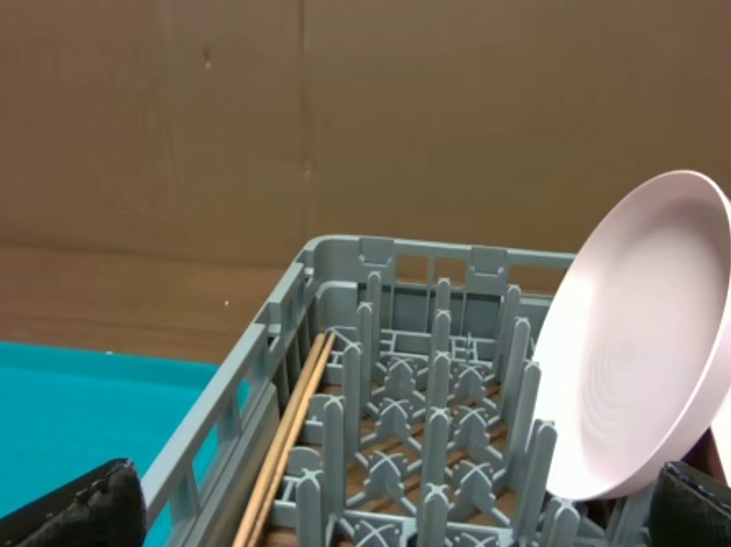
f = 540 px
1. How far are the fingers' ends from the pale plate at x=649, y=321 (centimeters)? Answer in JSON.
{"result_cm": 23.7}
